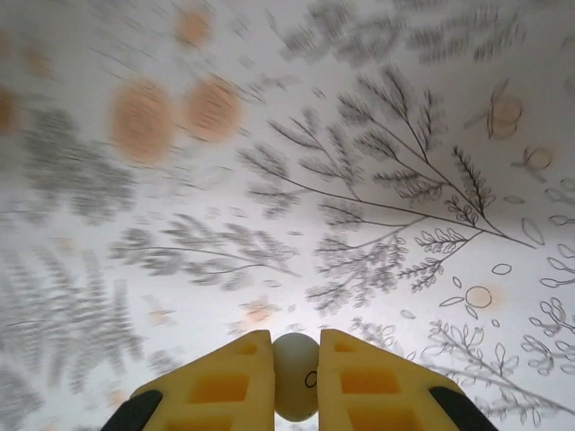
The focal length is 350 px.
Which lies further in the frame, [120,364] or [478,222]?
[120,364]

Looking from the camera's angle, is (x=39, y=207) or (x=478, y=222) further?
(x=39, y=207)

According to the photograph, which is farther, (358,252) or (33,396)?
(33,396)

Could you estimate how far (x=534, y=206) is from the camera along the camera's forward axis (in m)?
0.124

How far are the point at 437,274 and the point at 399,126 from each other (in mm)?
60

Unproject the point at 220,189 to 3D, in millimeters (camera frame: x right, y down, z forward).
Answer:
(-33, -12, 167)

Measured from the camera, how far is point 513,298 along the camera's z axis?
13.1cm

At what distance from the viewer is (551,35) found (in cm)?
11.5

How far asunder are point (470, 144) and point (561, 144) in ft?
0.093

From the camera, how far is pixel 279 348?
0.286ft

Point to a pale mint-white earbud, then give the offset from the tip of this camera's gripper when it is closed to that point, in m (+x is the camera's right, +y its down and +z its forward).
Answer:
(296, 382), offset (0.000, 0.004, -0.011)

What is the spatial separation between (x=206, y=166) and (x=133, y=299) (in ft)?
0.298

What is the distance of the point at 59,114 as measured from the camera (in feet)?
0.639

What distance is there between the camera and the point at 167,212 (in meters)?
0.180

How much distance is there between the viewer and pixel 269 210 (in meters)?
0.160

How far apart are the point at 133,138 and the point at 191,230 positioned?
0.186 ft

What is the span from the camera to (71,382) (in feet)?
0.747

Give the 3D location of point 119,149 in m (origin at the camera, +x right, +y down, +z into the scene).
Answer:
(-0.090, -0.035, 0.184)
